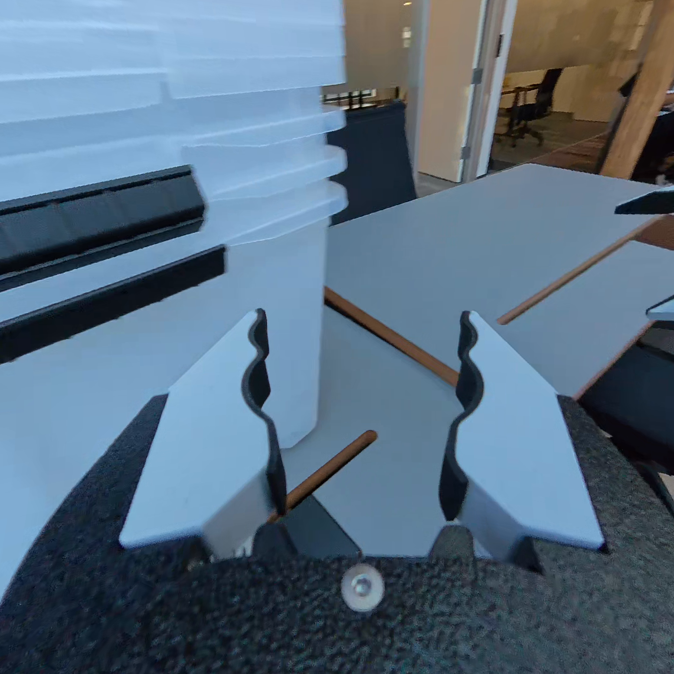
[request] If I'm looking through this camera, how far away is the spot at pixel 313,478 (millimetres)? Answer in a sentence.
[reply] From the lens, the spot at pixel 313,478 is about 434 mm away.
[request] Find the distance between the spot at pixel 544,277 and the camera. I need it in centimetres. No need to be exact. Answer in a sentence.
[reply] The estimated depth of the spot at pixel 544,277 from the camera is 71 cm.
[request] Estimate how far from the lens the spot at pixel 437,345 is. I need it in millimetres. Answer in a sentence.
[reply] The distance from the camera to the spot at pixel 437,345 is 570 mm.
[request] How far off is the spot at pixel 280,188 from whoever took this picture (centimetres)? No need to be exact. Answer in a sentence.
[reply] Looking through the camera, the spot at pixel 280,188 is about 24 cm away.
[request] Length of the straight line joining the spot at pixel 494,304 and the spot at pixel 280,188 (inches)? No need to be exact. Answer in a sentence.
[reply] A string stretched from the spot at pixel 494,304 to the spot at pixel 280,188 would measure 21 in.
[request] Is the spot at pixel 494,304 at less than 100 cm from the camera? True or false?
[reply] true
